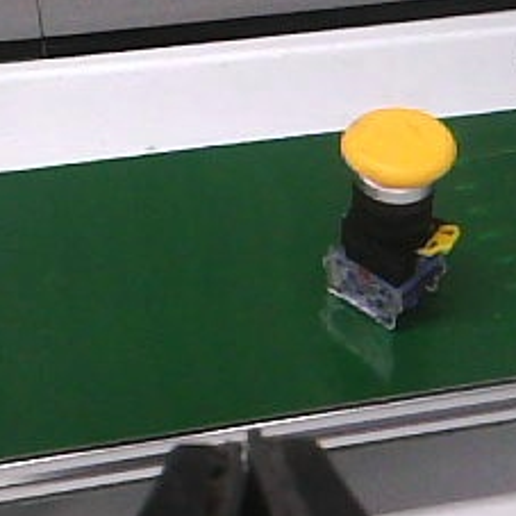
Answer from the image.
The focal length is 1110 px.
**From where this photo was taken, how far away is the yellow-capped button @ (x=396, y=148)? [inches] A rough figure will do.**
14 inches

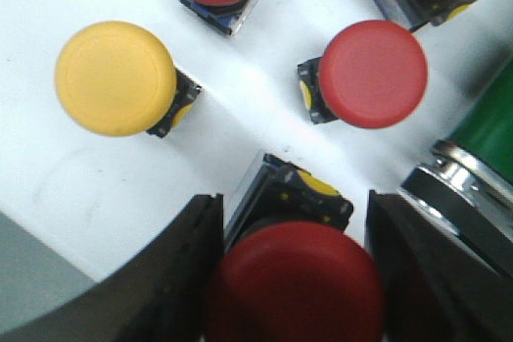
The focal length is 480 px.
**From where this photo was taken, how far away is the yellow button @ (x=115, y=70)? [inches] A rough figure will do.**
6 inches

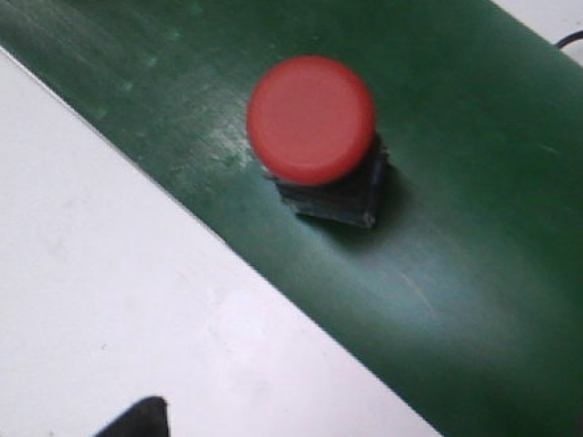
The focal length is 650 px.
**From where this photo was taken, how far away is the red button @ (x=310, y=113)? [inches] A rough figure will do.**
8 inches

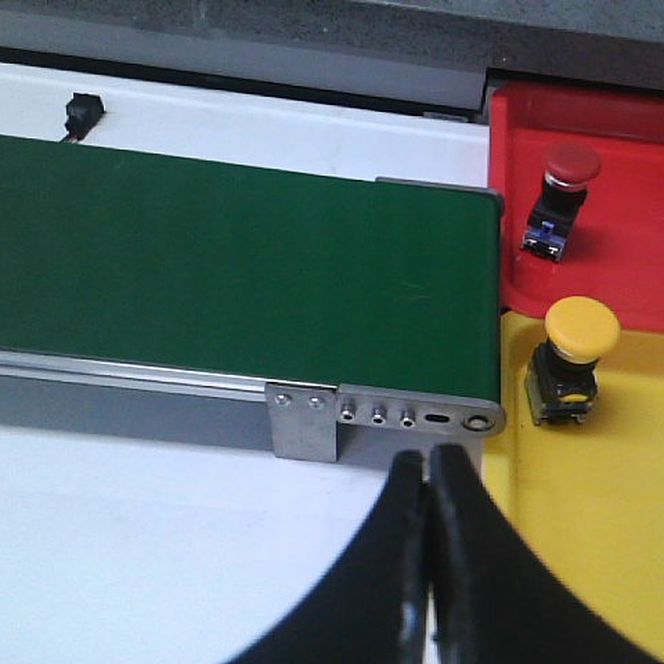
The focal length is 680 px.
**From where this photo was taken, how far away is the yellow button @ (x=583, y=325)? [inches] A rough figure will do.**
14 inches

